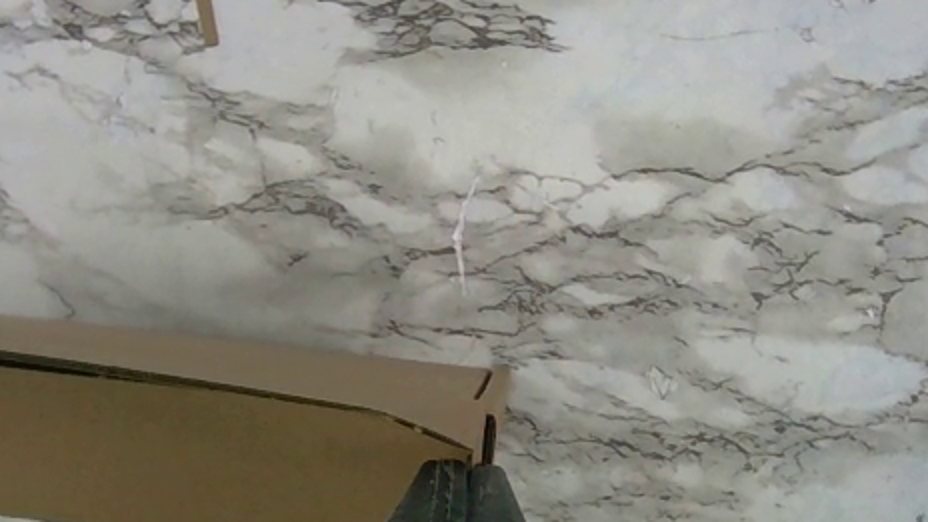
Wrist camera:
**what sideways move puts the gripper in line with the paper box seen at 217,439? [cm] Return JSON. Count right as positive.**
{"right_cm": -4.9}

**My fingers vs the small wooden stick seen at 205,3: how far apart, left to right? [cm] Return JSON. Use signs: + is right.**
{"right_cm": -9.6}

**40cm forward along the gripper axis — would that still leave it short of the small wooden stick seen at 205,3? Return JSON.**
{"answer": false}

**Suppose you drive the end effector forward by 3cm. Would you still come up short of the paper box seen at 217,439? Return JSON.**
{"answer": false}

